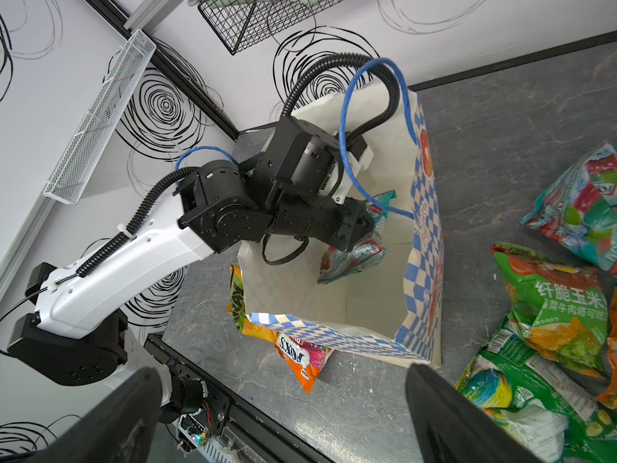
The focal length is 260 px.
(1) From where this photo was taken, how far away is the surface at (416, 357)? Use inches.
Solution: ~11.0 inches
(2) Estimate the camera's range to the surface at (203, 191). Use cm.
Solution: ~24.6 centimetres
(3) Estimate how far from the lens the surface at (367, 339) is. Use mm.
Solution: ~246 millimetres
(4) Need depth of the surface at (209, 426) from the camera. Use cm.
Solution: ~53.2 centimetres
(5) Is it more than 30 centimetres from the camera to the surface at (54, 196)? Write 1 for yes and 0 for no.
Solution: 1
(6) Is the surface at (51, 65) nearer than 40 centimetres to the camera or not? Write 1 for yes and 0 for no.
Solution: 0
